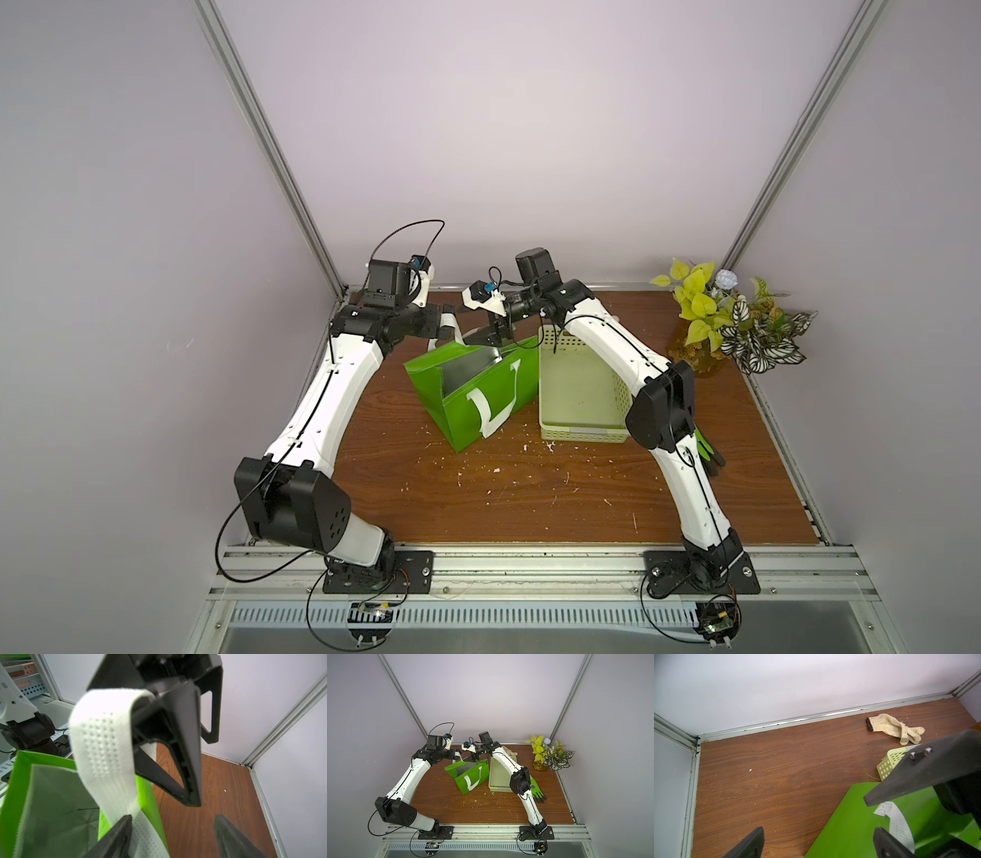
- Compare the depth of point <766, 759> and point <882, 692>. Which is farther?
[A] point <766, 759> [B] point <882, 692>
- B
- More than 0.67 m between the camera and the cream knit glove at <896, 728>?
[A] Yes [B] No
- B
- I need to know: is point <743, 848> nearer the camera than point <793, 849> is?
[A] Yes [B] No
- A
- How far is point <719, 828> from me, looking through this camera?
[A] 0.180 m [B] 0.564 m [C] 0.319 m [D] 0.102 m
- C
